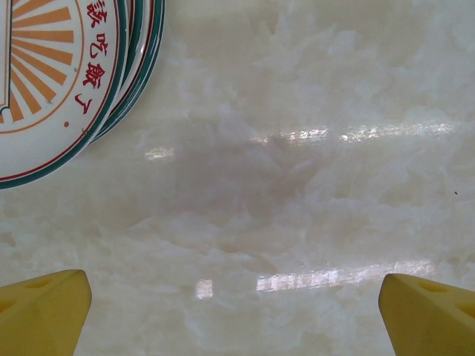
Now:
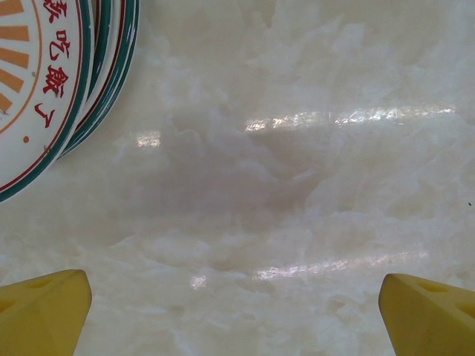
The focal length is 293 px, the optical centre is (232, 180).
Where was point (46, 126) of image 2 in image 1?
[84, 112]
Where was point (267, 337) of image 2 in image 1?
[270, 318]
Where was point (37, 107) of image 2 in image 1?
[77, 97]
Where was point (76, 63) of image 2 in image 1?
[112, 59]
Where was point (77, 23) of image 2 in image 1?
[115, 27]
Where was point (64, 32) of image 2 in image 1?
[103, 35]
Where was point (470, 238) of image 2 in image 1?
[458, 225]
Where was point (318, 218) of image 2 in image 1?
[317, 204]
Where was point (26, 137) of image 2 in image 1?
[66, 122]
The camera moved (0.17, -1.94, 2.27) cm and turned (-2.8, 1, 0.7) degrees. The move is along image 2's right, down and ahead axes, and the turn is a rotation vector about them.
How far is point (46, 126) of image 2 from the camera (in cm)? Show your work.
Same point in image 1: (84, 112)
Lens distortion: small
Corrected for the turn = (84, 112) rotated by (2.8, -1, -0.7) degrees = (75, 98)
Shift in x = 75 − 46 = 29 px
Pixels from centre = 75 − 232 = -157 px
Depth = (focal length × move right − pixels from centre × move ahead) ÷ shift = (293 × 0.17 − (-157) × 2.27) ÷ 29 = (49.81 − (-356.39)) ÷ 29 = 406.2 ÷ 29 = 14.0 cm
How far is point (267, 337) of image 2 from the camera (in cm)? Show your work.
Same point in image 1: (270, 318)
Lens distortion: small
Corrected for the turn = (270, 318) rotated by (2.8, -1, -0.7) degrees = (266, 300)
Shift in y = 300 − 337 = -37 px
Pixels from centre = 300 − 180 = 120 px
Depth = (focal length × move down − pixels from centre × move ahead) ÷ shift = (293 × (-1.94) − 120 × 2.27) ÷ (-37) = (-568.42 − 272.4) ÷ (-37) = -840.82 ÷ (-37) = 22.7 cm
